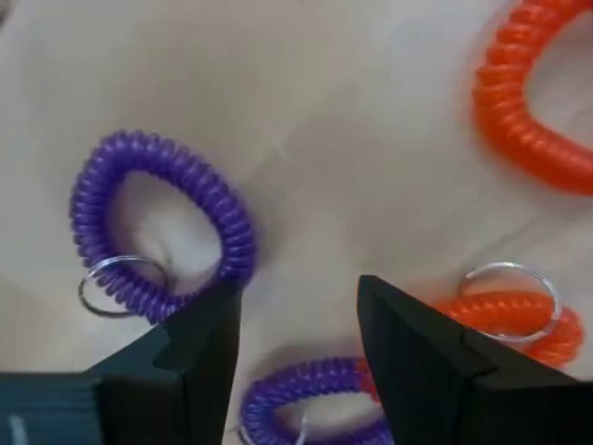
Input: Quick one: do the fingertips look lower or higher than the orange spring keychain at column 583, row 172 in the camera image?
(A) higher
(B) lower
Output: (B)
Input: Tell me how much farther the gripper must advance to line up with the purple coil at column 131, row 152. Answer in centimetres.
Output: 1.1 centimetres
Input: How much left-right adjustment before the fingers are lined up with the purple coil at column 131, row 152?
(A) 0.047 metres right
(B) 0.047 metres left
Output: (B)
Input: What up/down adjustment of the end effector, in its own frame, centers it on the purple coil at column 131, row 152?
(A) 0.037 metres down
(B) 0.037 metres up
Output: (B)
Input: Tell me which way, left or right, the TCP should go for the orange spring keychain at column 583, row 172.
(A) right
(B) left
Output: (A)
